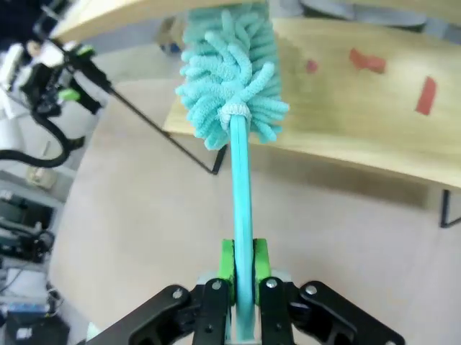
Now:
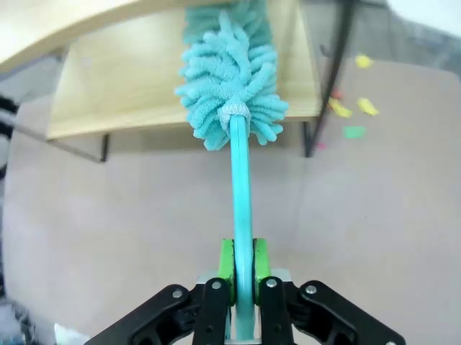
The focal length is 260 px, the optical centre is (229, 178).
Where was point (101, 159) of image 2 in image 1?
[213, 170]
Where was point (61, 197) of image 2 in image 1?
[148, 198]
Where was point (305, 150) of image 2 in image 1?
[442, 219]
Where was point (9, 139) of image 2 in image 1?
[93, 114]
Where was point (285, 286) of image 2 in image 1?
on the gripper
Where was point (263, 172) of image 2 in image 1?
[397, 234]
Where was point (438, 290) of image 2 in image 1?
out of view
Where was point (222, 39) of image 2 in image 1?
moved
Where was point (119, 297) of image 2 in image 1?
hidden
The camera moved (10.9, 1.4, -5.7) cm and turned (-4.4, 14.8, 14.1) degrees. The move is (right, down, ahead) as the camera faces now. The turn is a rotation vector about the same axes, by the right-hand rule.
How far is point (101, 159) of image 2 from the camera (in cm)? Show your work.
In image 1: (213, 170)
Lens distortion: too large to triangulate
Estimated depth: about 49.3 cm
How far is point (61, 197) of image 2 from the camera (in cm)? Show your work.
In image 1: (148, 198)
Lens distortion: too large to triangulate
Estimated depth: about 50.3 cm
